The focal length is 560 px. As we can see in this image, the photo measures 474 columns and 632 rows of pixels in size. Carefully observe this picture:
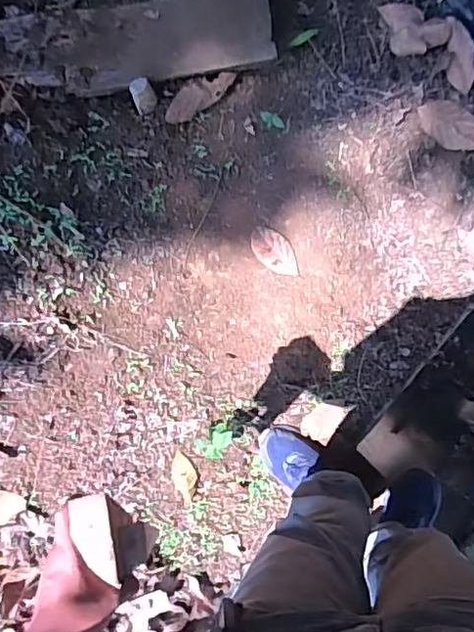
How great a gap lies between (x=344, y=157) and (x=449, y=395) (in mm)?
1164

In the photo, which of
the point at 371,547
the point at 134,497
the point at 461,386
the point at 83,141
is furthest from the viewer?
the point at 461,386

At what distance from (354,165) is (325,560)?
708 millimetres

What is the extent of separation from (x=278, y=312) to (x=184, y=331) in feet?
0.648

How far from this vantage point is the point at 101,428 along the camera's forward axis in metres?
1.133

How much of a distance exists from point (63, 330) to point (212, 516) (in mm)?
581

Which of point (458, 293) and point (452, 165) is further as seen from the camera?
point (458, 293)

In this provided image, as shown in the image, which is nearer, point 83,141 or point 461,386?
point 83,141

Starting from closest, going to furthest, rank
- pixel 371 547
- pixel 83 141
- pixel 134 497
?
pixel 83 141
pixel 371 547
pixel 134 497

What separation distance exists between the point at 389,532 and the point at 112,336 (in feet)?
2.237

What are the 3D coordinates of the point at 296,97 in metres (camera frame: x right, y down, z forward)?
(0.106, -0.387, 1.035)

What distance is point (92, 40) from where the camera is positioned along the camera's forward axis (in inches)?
35.79

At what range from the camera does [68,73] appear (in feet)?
3.019

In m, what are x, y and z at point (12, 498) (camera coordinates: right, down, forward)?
(-0.473, 0.384, 1.160)

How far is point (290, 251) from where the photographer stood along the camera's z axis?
113.6cm

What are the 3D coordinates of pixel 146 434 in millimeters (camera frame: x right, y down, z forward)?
(-193, 253, 1179)

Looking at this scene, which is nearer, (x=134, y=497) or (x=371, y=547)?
(x=371, y=547)

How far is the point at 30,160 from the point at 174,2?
1.103 feet

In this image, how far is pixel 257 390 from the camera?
122.8 centimetres

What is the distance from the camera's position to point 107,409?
1.127 metres

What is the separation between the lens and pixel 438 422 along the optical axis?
6.420 ft

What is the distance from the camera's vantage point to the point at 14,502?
3.811ft

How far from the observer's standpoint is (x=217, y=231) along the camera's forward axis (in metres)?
1.106
